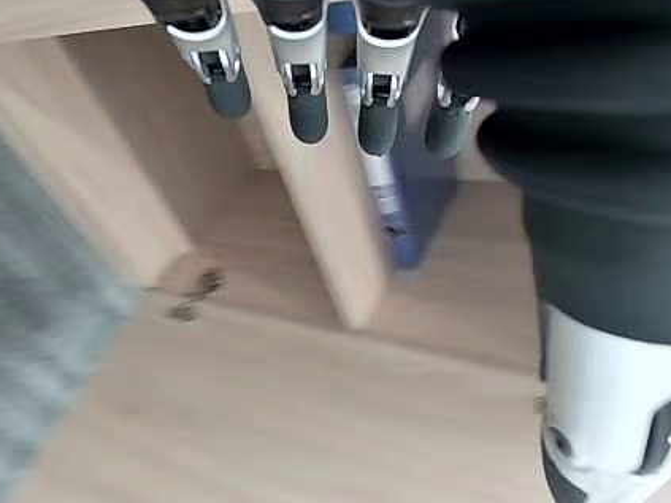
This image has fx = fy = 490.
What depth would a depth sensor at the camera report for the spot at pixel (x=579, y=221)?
roughly 6.1 centimeters
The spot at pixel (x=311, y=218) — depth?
roughly 50.2 centimeters
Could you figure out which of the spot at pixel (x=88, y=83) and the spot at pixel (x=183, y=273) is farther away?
the spot at pixel (x=183, y=273)
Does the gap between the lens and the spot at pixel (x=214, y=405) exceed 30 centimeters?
yep
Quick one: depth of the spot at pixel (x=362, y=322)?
roughly 61.9 centimeters
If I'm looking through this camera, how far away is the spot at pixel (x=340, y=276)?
roughly 55.7 centimeters
